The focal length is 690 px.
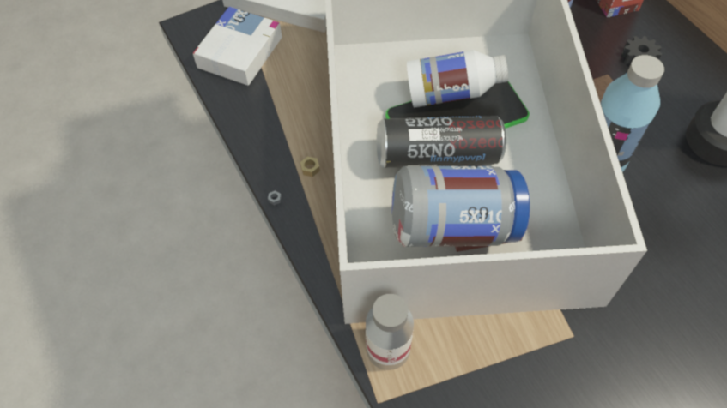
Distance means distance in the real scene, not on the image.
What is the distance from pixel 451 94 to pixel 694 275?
0.316 meters

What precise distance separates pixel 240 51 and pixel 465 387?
472 mm

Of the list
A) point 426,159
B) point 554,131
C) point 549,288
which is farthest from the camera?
point 554,131

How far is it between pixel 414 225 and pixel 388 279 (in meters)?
0.058

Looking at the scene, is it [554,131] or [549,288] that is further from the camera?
[554,131]

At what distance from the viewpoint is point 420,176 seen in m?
0.633

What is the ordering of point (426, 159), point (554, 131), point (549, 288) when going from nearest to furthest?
point (549, 288)
point (426, 159)
point (554, 131)

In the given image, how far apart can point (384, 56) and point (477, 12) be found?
4.90 inches

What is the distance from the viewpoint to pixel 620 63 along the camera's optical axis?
33.71 inches

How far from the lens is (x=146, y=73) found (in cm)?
193.5

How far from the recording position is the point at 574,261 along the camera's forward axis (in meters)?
0.593

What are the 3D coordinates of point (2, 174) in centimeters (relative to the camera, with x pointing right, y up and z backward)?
(-92.6, 7.6, -176.1)

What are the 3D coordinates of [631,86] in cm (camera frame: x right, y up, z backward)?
(25.9, 11.4, -66.8)

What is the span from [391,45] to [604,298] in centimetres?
40.8

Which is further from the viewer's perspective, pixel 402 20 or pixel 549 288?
pixel 402 20

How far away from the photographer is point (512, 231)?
647 millimetres

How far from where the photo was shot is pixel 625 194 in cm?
61.5

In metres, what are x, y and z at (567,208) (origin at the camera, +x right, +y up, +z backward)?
(0.220, -0.005, -0.744)

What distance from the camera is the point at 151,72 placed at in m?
1.936

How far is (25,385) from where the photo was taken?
1.474m

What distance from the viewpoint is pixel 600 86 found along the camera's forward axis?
801 mm

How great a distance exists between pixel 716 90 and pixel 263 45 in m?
0.551
